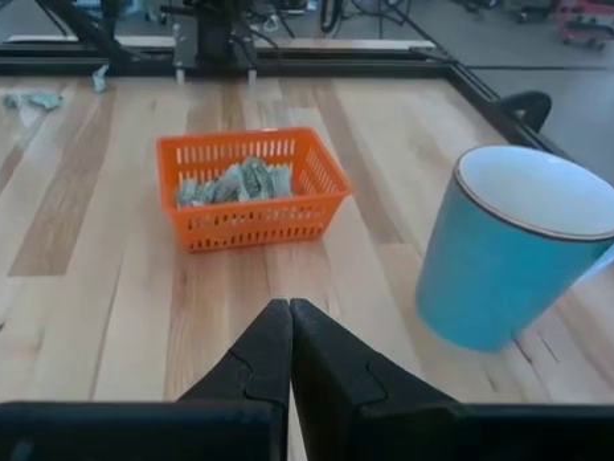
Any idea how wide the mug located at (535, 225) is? 0.091 m.
